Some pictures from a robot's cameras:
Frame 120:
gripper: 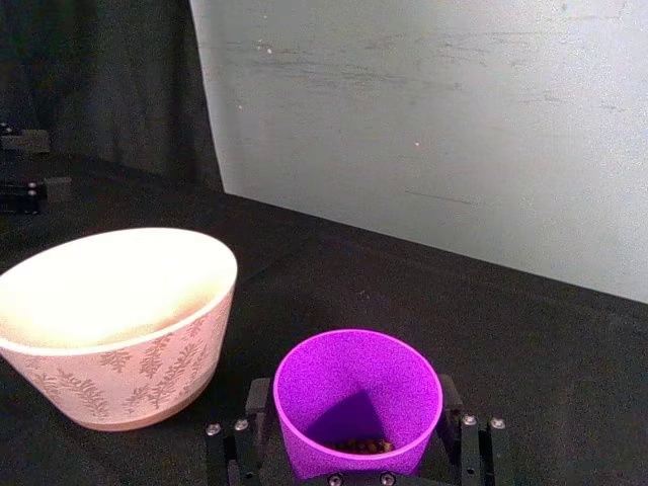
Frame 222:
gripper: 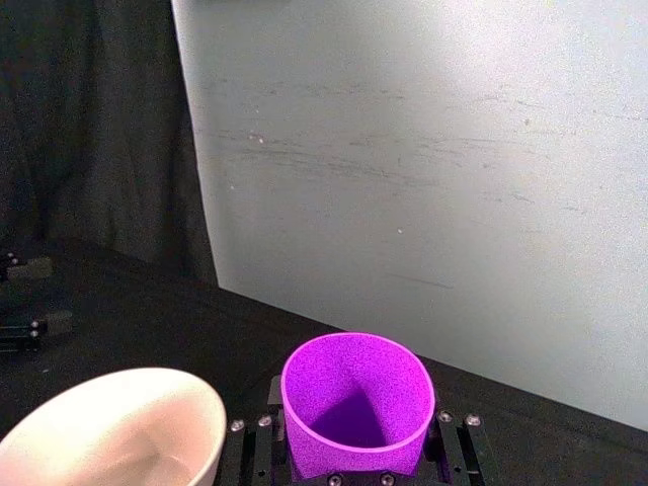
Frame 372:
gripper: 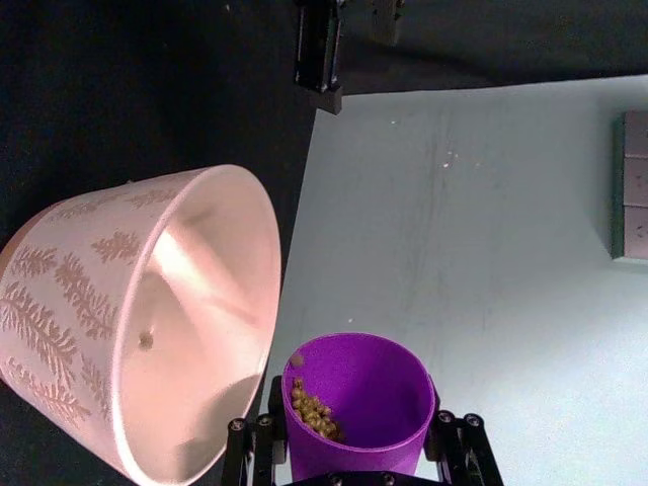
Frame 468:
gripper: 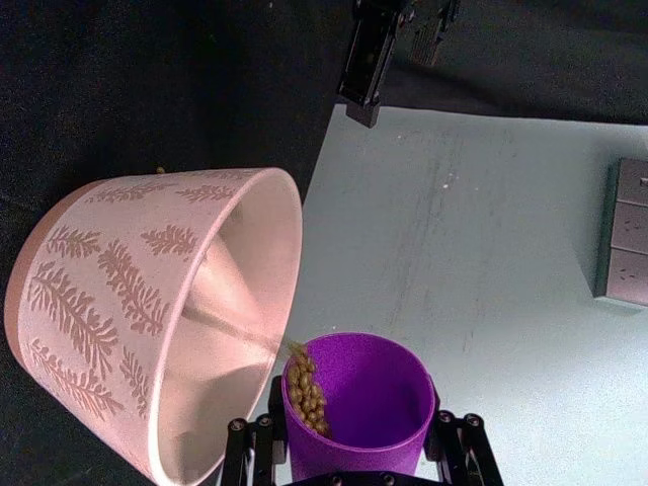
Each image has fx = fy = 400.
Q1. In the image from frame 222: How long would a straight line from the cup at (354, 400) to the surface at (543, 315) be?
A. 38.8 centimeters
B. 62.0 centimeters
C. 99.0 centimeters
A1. B

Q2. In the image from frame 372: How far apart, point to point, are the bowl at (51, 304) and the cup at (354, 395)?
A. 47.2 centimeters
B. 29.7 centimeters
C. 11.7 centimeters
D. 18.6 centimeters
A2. C

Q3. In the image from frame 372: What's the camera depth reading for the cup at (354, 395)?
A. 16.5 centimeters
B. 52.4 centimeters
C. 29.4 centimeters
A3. A

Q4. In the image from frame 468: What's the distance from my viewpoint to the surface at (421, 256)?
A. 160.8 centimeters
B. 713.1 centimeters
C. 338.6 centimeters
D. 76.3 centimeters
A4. D

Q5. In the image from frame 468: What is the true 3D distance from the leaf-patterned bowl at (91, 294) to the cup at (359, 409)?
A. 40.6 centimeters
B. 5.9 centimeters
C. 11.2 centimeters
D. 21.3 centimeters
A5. C

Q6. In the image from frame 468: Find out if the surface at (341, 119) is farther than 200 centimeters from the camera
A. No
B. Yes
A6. A

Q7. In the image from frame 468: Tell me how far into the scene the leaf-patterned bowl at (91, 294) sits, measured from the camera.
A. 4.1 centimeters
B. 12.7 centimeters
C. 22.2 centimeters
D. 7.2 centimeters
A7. B

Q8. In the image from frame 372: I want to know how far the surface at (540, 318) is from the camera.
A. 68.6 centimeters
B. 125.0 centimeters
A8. A

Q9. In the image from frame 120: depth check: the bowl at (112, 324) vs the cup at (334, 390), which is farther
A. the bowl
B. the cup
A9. A

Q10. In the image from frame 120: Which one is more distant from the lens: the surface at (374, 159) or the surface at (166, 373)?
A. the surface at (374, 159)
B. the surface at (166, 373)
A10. A

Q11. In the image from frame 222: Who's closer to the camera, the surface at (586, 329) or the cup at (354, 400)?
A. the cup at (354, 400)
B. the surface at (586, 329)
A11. A

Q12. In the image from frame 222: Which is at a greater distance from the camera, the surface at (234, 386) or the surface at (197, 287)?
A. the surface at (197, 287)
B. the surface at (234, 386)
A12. A

